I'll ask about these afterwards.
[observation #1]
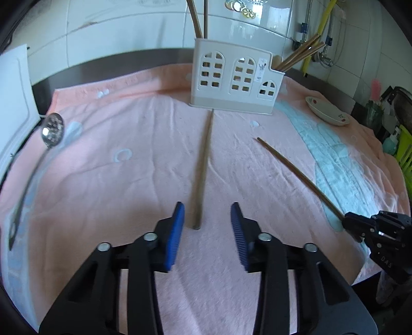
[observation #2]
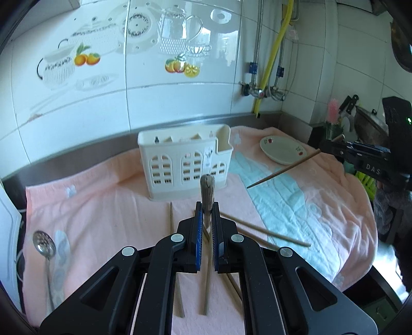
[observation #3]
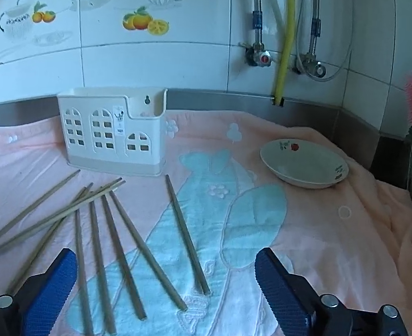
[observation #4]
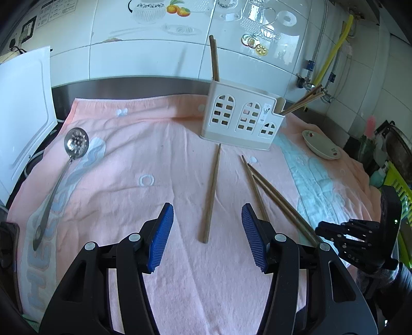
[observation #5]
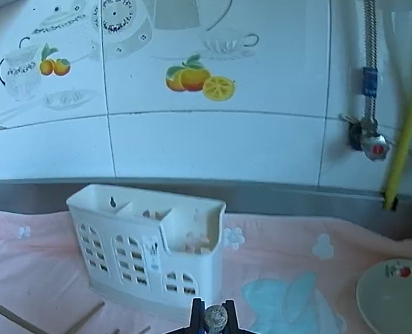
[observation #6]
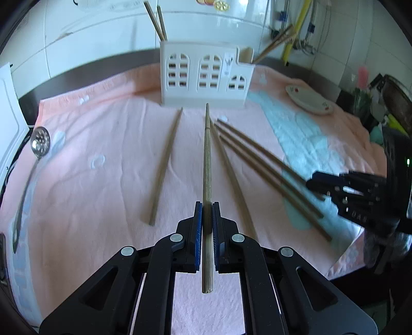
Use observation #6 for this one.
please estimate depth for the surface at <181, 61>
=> About 24.4 cm from the camera.
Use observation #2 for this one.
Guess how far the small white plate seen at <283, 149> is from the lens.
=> The camera is 55.8 cm from the small white plate seen at <283, 149>.
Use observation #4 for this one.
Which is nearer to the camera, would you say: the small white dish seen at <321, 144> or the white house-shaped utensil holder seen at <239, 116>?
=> The white house-shaped utensil holder, it seems.
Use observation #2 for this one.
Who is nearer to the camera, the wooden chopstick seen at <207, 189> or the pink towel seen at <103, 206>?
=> The wooden chopstick, it seems.
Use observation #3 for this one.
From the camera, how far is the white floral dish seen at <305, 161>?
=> About 49.6 cm.
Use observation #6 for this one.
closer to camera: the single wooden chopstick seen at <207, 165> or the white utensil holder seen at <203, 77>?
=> The single wooden chopstick, by the look of it.
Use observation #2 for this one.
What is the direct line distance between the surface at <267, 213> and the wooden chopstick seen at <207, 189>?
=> roughly 27.7 cm
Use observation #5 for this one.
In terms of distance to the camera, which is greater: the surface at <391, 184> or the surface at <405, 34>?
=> The farther one is the surface at <391, 184>.
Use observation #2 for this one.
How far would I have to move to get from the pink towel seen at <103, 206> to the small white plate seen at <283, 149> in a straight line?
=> I'd say 61.0 cm.
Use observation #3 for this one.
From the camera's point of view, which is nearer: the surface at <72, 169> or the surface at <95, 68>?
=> The surface at <72, 169>, I think.
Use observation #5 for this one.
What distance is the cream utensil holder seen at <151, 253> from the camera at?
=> It's about 31.5 cm away.
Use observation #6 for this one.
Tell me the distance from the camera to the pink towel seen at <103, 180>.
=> About 17.9 cm.
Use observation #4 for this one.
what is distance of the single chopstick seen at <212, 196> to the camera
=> Estimated at 25.1 cm.
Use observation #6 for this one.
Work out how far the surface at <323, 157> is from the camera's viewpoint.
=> It's roughly 26.5 cm from the lens.
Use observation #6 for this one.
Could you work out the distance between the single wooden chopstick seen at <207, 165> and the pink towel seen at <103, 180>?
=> My estimate is 14.1 cm.
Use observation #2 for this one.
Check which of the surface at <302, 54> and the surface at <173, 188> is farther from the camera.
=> That's the surface at <302, 54>.
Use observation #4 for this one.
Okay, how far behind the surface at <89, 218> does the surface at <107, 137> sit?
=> I'd say 13.2 cm.
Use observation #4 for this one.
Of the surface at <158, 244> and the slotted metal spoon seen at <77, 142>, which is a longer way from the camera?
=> My answer is the slotted metal spoon seen at <77, 142>.
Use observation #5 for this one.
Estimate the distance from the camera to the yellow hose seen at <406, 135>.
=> 37.6 cm, roughly.
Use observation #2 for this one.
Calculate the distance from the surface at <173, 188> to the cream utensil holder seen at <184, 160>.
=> They're about 7.4 cm apart.
